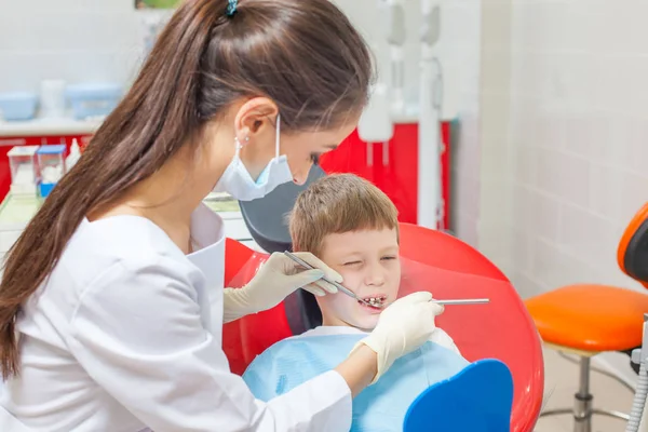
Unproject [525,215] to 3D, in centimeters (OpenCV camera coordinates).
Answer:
(88, 0, 363)

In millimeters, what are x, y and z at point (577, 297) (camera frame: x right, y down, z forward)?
(723, 233, 2367)

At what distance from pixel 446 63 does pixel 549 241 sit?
1089 millimetres

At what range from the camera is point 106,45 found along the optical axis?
13.2 ft

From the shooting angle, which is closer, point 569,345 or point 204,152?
point 204,152

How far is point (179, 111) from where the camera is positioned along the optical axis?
3.64ft

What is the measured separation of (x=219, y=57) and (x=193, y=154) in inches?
5.5

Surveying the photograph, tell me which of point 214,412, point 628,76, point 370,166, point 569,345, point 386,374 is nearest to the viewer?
point 214,412

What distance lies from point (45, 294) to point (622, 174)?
223 centimetres

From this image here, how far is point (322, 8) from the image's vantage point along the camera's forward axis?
1.14 metres

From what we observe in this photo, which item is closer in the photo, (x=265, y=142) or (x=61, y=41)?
(x=265, y=142)

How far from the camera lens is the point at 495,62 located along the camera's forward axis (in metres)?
3.64

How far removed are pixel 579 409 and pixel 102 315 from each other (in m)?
1.77

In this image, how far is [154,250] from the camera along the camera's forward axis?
1.08 meters

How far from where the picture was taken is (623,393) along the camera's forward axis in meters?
2.88

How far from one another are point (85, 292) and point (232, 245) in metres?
0.65

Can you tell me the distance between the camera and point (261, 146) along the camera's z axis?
3.84 ft

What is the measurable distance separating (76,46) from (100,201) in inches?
122

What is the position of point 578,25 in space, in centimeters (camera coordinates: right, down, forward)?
(94, -71, 307)

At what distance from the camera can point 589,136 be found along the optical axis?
3.05 metres

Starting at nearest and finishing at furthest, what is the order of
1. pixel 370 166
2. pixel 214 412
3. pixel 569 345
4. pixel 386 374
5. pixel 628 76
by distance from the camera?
1. pixel 214 412
2. pixel 386 374
3. pixel 569 345
4. pixel 628 76
5. pixel 370 166

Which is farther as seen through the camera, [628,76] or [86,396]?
[628,76]

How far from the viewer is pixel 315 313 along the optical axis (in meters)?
1.64
